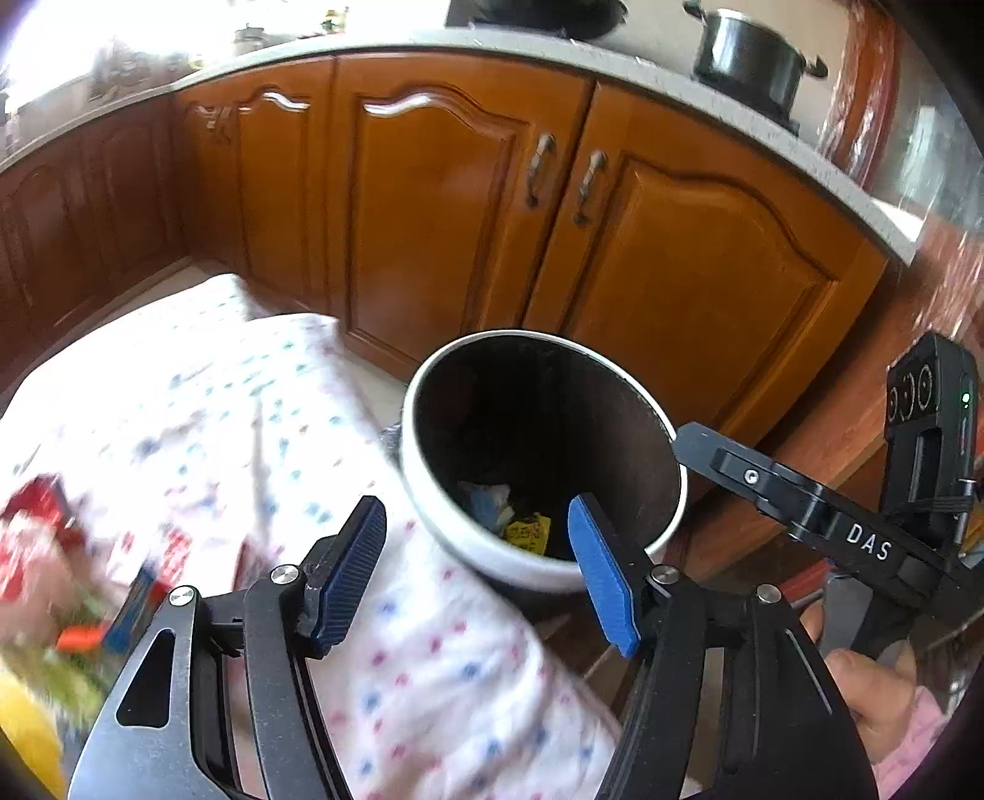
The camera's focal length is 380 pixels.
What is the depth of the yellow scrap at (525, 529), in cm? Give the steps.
Actual size ≈ 4.4 cm
Edges: (507, 524), (548, 537)
Size in the image = √((548 − 507)² + (537 − 524)²) = 43 px
Distance = focal length × actual size / size in the image = 380 × 4.4 / 43 = 38.9 cm
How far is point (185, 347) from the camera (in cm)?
25.3
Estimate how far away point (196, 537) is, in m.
0.144
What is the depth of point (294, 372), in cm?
26.0
